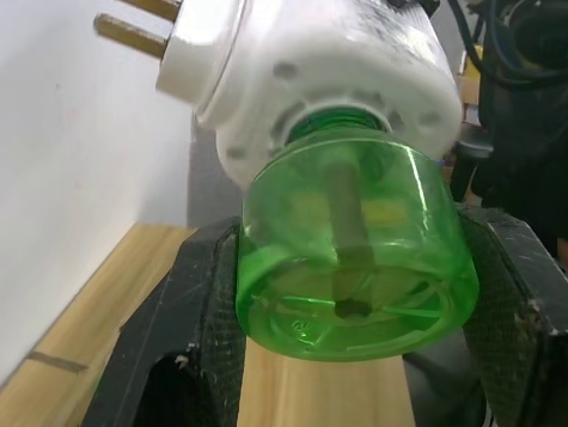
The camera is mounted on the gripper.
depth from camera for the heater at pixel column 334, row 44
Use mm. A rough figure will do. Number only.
95
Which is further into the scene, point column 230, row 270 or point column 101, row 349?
point column 101, row 349
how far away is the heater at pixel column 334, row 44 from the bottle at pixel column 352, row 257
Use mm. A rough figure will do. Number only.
47
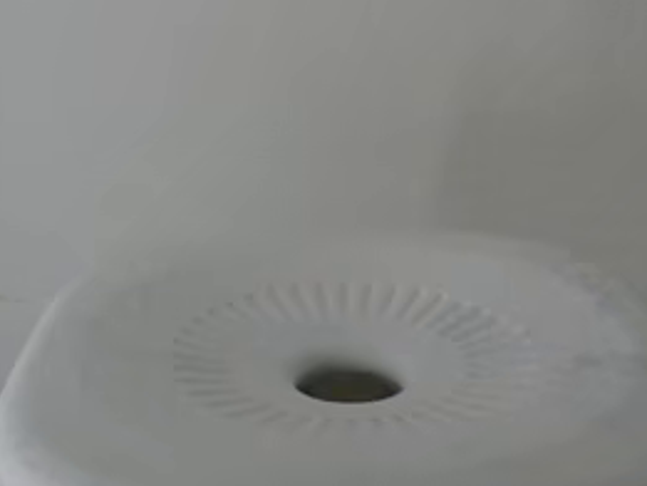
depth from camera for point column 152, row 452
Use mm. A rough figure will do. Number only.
63
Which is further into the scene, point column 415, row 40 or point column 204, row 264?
point column 415, row 40
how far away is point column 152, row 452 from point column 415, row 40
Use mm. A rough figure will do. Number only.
107
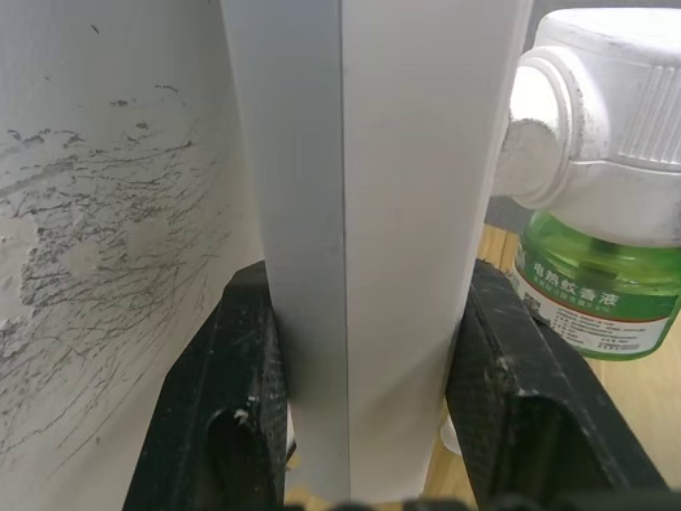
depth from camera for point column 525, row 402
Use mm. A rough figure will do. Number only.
62
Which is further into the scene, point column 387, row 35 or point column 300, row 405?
point column 300, row 405
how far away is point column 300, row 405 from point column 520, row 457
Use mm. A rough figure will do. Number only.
36
